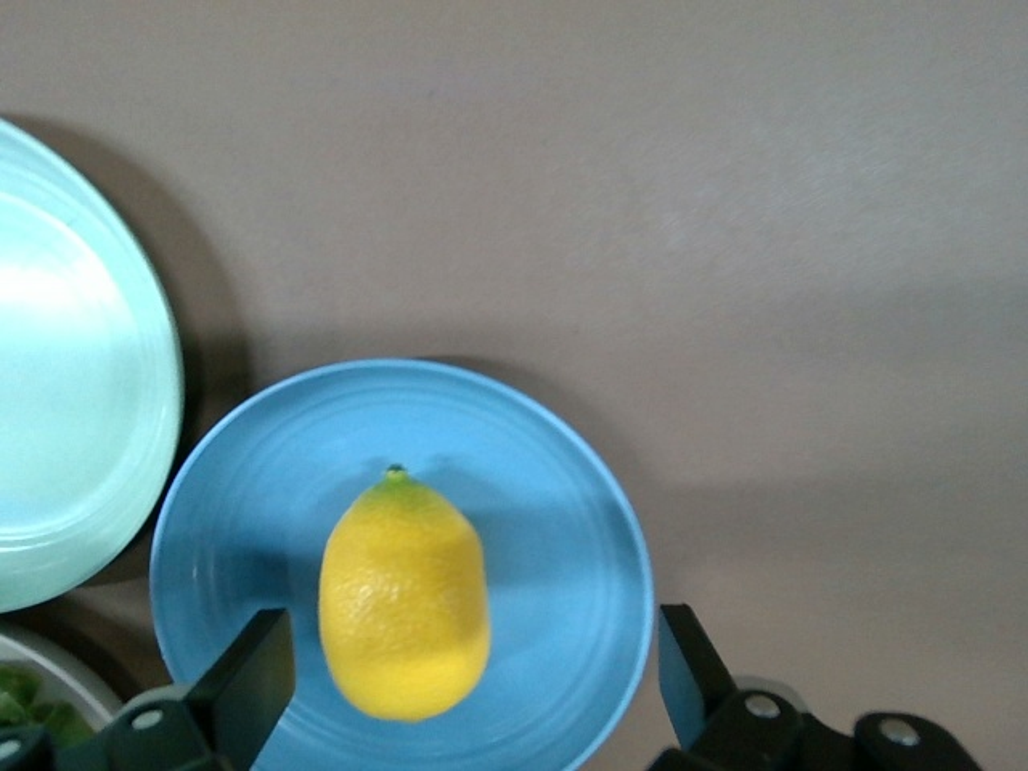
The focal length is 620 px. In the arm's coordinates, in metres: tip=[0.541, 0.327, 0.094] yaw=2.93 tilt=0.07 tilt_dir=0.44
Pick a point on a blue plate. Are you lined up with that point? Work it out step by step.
Blue plate: pixel (546, 514)
Going straight down, the gripper lands at: (500, 504)
Error right in the image ≈ 0.018 m
Error up in the image ≈ -0.003 m
Image right, in the arm's axes = (cos(yaw), sin(yaw)) = (cos(2.93), sin(2.93)) = (-0.978, 0.210)
Image up, in the arm's axes = (-sin(yaw), cos(yaw)) = (-0.210, -0.978)
Move = error right × image right + error up × image up = 0.018 × (-0.978, 0.210) + (-0.003) × (-0.210, -0.978) = (-0.017, 0.007) m
New position = tip + move = (0.541, 0.327) + (-0.017, 0.007) = (0.524, 0.334) m
Length of the move = √((-0.017)² + 0.007²) = 0.018 m
Lined up (within 0.02 m)? 0.018 < 0.02, so yes
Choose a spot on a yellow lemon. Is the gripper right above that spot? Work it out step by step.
Yellow lemon: pixel (403, 596)
Going straight down, the gripper lands at: (500, 504)
Error right in the image ≈ -0.028 m
Error up in the image ≈ -0.013 m
Image right, in the arm's axes = (cos(yaw), sin(yaw)) = (cos(2.93), sin(2.93)) = (-0.978, 0.210)
Image up, in the arm's axes = (-sin(yaw), cos(yaw)) = (-0.210, -0.978)
Move = error right × image right + error up × image up = -0.028 × (-0.978, 0.210) + (-0.013) × (-0.210, -0.978) = (0.030, 0.007) m
New position = tip + move = (0.541, 0.327) + (0.030, 0.007) = (0.571, 0.334) m
Length of the move = √(0.030² + 0.007²) = 0.031 m
Lined up (within 0.02 m)? 0.031 ≥ 0.02, so no
